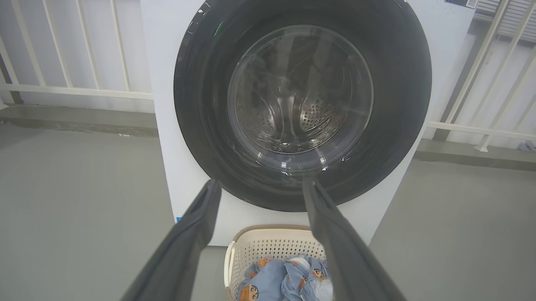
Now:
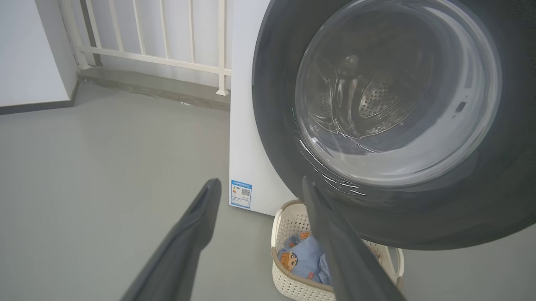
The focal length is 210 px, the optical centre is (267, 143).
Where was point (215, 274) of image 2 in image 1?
out of view
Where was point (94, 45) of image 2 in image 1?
[9, 82]
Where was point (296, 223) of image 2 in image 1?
[254, 250]
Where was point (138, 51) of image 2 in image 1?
[63, 84]
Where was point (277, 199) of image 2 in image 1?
[229, 229]
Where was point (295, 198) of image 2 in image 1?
[249, 224]
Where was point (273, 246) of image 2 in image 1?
[227, 285]
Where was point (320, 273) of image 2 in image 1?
[284, 299]
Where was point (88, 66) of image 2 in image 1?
[5, 105]
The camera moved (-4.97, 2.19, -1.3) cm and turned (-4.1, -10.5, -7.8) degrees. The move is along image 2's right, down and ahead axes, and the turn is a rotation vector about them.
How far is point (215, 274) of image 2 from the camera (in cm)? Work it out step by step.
Match in image 1: out of view, so can't triangulate
Estimated depth ≈ 50.8 cm
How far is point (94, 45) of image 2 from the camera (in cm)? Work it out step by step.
Match in image 1: (9, 82)
Lens distortion: too large to triangulate
Estimated depth ≈ 124.8 cm
